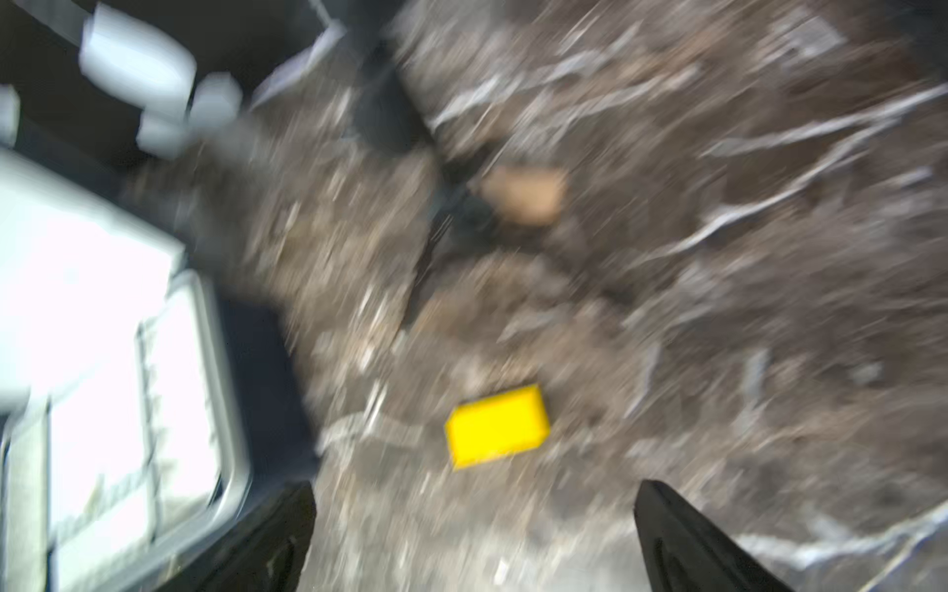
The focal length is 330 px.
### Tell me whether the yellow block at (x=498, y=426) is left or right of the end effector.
right

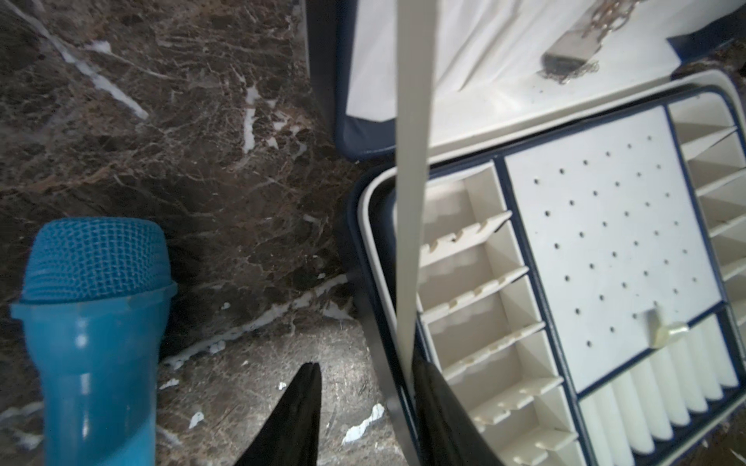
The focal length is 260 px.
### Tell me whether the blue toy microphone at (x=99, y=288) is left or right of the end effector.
left

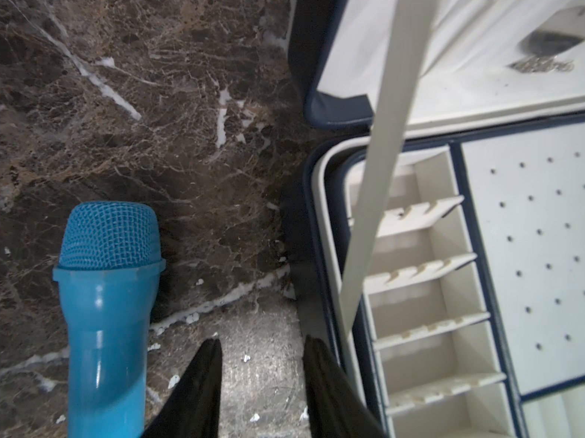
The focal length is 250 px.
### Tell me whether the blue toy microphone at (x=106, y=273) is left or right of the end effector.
left

